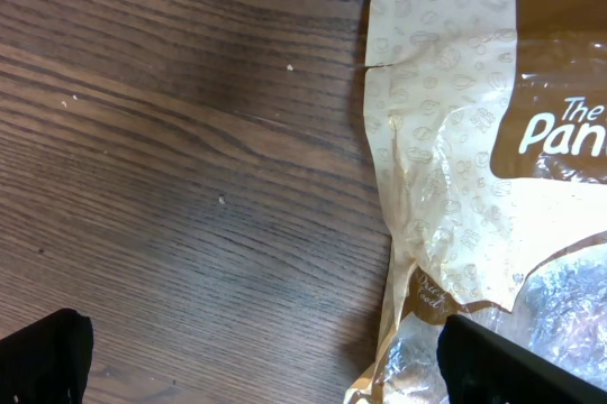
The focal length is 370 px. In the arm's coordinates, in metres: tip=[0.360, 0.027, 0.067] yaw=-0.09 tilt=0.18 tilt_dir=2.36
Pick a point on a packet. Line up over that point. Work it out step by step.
Packet: pixel (492, 79)
Going straight down, the gripper lands at: (280, 222)
Offset right in the picture ≈ 0.066 m
Offset up in the picture ≈ 0.063 m
Picture right, in the arm's axes = (cos(yaw), sin(yaw)) = (cos(-0.09), sin(-0.09)) = (0.996, -0.090)
Picture up, in the arm's axes = (-sin(yaw), cos(yaw)) = (0.090, 0.996)
Move = offset right · picture right + offset up · picture up = 0.066 · (0.996, -0.090) + 0.063 · (0.090, 0.996) = (0.071, 0.057) m
Goal = tip + move = (0.360, 0.027) + (0.071, 0.057) = (0.431, 0.084) m
Distance to move = √(0.071² + 0.057²) = 0.091 m
Lined up before moving (within 0.02 m)? 0.091 ≥ 0.02, so no
